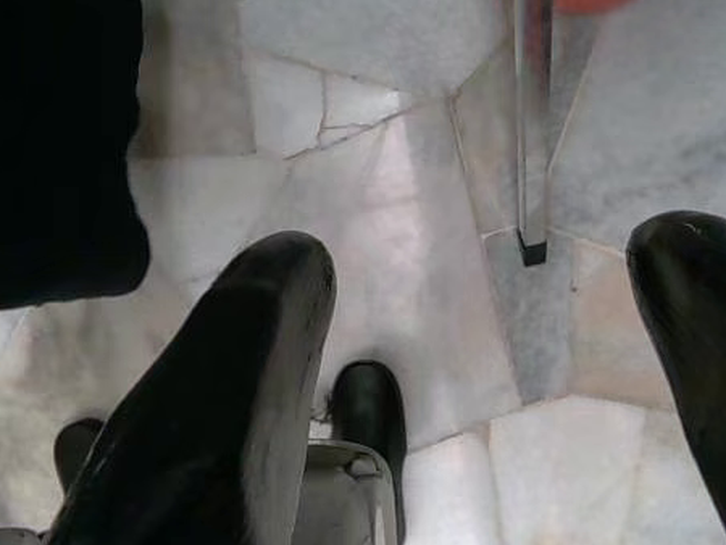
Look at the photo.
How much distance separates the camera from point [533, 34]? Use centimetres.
38.8
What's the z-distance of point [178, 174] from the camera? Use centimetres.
66.9
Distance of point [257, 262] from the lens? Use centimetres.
8.3
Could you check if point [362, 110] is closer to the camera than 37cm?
Nope
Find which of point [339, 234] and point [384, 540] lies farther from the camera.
point [339, 234]
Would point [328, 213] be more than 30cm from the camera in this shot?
Yep
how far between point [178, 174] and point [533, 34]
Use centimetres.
40.7
